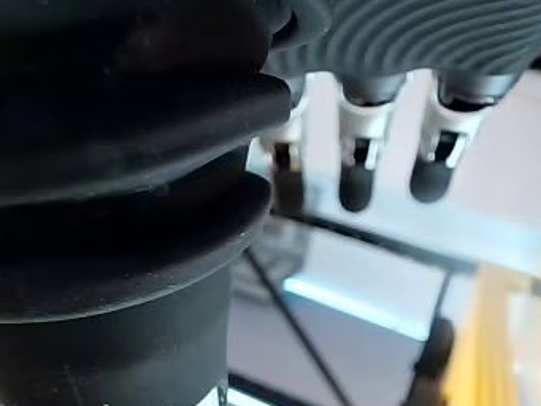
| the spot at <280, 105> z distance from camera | 6.7 cm |
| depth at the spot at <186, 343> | 7.2 cm |
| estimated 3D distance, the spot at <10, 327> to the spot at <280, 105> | 4.6 cm |
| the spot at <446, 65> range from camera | 9.6 cm |
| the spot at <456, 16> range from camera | 8.2 cm |
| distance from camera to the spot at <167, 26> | 5.4 cm |
